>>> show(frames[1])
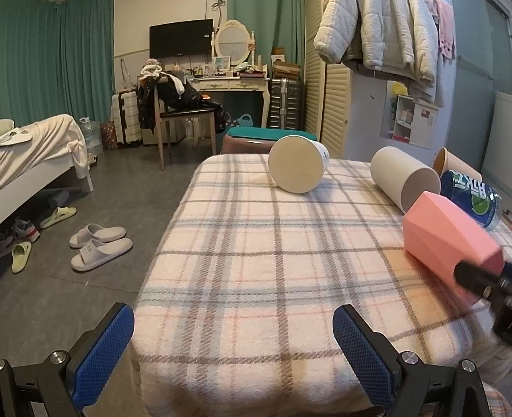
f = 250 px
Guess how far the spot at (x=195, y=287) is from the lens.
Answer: around 6.3in
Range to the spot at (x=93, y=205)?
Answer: around 50.1in
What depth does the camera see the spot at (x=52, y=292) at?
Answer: around 26.6in
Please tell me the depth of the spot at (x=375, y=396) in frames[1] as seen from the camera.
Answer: around 2.3in
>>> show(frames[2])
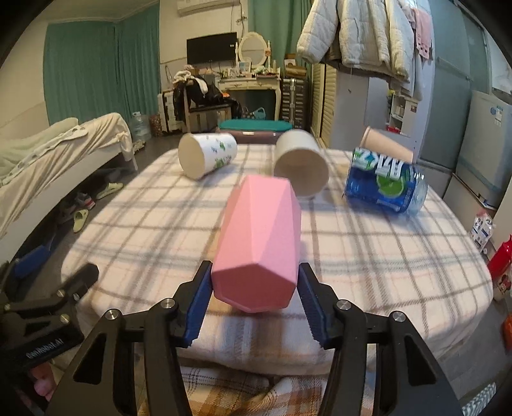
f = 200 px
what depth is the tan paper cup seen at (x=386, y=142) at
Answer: around 9.5in
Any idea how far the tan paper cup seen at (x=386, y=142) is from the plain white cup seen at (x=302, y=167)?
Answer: around 6.1in
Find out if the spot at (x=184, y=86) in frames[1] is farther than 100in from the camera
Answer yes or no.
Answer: no
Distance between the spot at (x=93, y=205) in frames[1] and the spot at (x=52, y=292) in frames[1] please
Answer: around 28.3in
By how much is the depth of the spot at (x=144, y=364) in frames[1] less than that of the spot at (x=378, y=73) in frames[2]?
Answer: 24.6in
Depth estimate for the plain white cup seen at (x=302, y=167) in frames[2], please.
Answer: around 8.9in
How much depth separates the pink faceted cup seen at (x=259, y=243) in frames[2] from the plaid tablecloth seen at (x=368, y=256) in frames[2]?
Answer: around 2.5in
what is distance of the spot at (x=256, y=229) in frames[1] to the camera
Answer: around 9.0in
